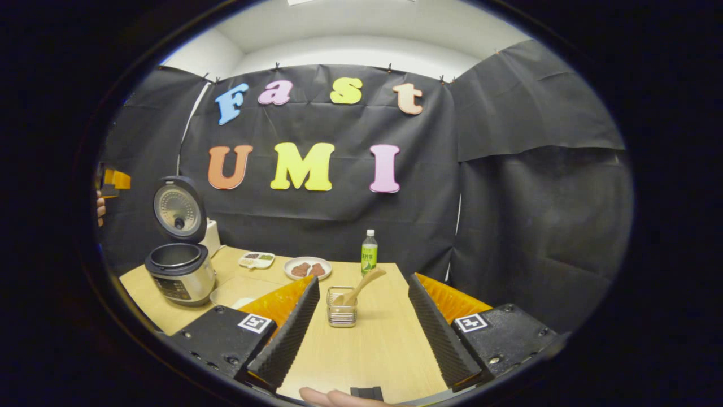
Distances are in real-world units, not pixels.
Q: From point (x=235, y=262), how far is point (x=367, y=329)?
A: That's roughly 663 millimeters.
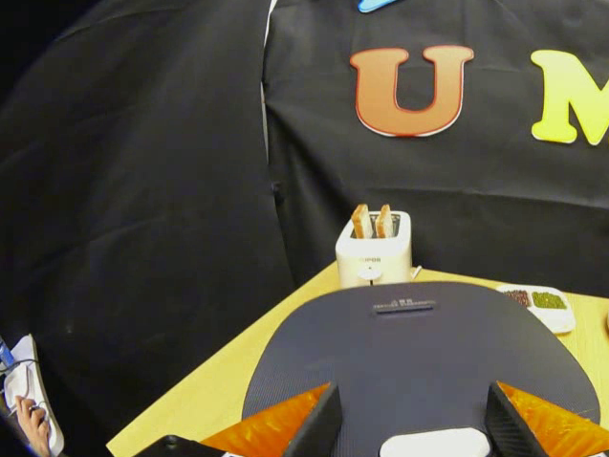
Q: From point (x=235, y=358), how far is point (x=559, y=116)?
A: That's roughly 907 millimeters.
